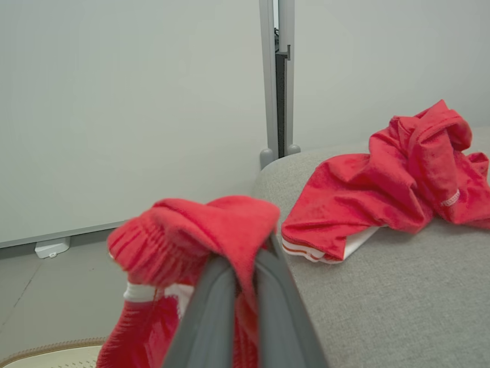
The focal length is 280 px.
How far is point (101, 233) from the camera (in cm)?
92.6
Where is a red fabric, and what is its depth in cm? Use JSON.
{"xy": [403, 183], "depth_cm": 25.7}
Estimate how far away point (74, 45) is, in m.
0.574
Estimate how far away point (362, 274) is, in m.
0.272
